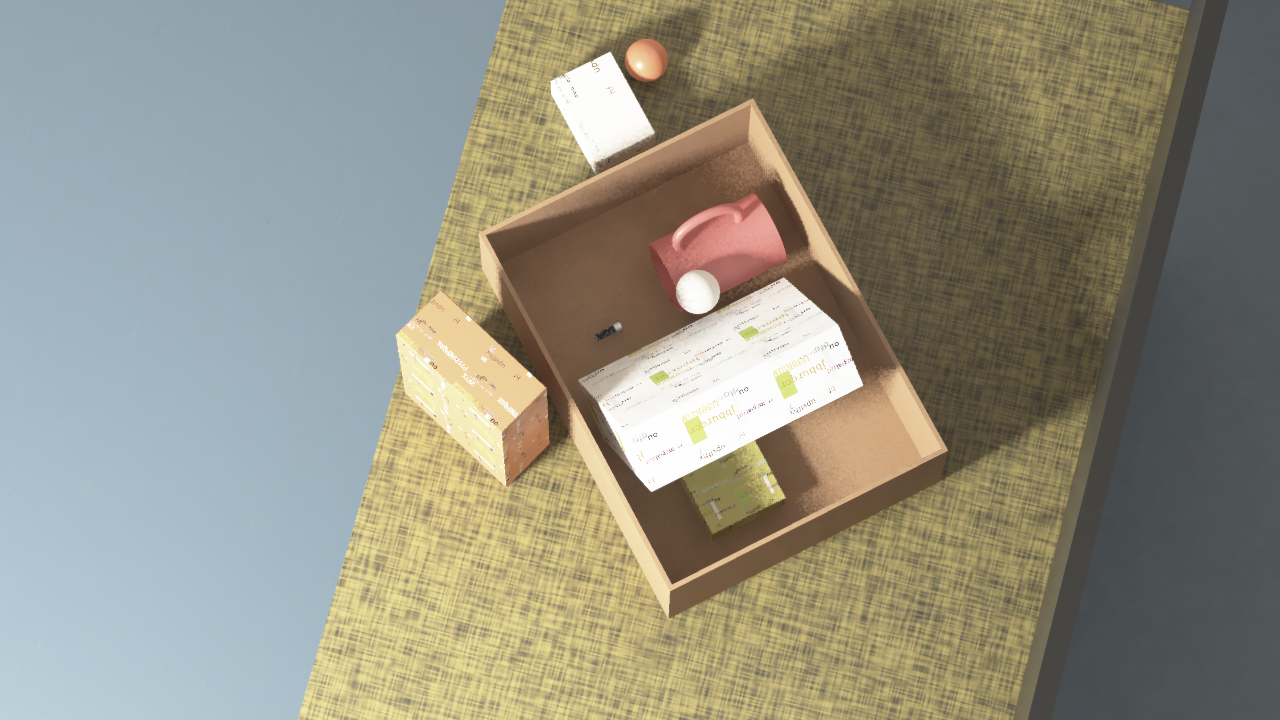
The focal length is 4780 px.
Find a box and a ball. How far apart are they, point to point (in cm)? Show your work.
Box: pixel (603, 113), depth ≈ 474.2 cm
Ball: pixel (697, 291), depth ≈ 462.3 cm
Difference across the image ≈ 20.1 cm
Depth difference = 474.2 - 462.3 = 11.9 cm
Total distance = sqrt(difference across the image^2 + depth difference^2) = sqrt(20.1^2 + 11.9^2) = 23.4 cm
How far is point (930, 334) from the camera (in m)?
4.723
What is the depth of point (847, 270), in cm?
461.5
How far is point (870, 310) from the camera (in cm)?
460.4
